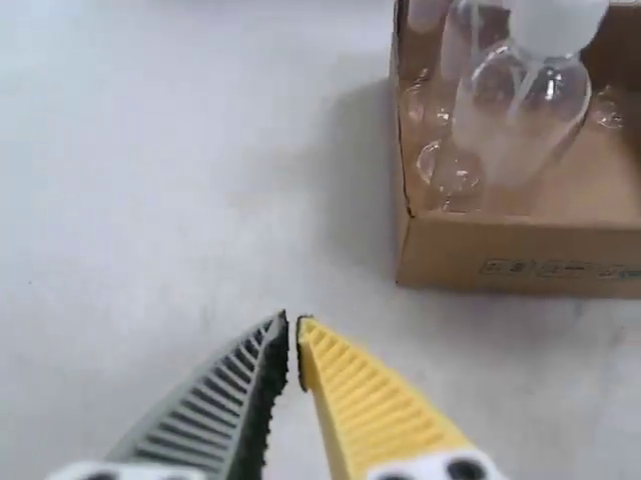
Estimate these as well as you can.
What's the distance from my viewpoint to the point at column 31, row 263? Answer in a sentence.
I'd estimate 230 mm.
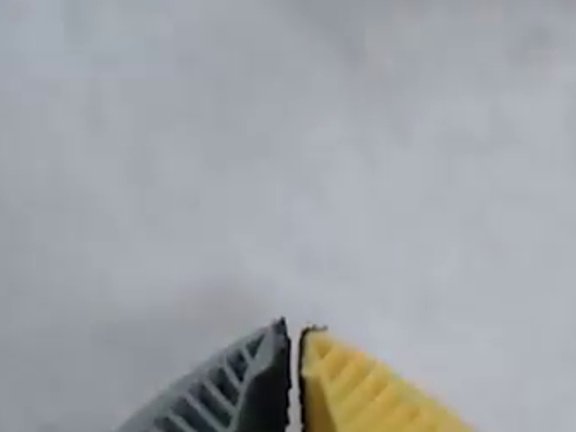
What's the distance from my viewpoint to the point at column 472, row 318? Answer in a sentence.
I'd estimate 139 mm.
